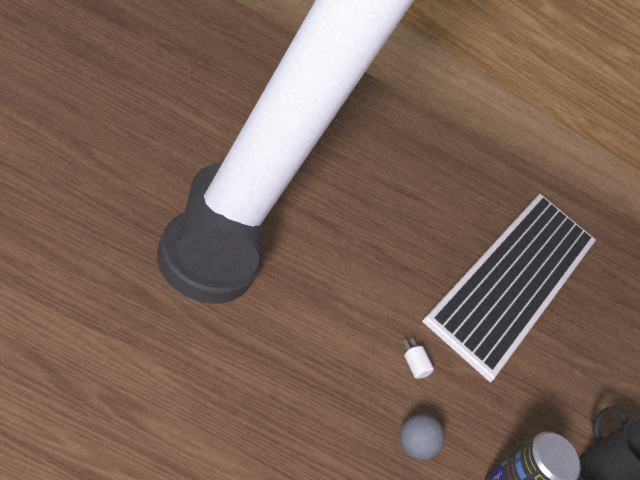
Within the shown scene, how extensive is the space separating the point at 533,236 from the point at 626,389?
0.955 ft

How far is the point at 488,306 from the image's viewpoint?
3.902 ft

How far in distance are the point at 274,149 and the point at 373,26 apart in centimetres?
18.6

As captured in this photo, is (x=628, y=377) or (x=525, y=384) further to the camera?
(x=628, y=377)

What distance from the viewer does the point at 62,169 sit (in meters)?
1.067

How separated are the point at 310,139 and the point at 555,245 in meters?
0.665

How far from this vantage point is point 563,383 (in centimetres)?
117.1

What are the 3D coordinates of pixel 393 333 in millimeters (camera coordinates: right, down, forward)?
(105, 134, 1107)

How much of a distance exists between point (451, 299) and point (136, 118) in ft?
1.805

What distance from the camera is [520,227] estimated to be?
1335mm

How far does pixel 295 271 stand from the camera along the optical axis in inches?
43.70

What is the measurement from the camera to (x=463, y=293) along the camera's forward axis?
118.5cm

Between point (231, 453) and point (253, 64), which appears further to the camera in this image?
point (253, 64)

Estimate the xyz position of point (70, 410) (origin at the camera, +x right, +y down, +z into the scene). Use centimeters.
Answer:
(-27.8, 19.0, 86.5)

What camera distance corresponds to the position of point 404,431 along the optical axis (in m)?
0.971

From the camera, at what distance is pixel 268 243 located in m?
1.123

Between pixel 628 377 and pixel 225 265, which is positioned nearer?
pixel 225 265
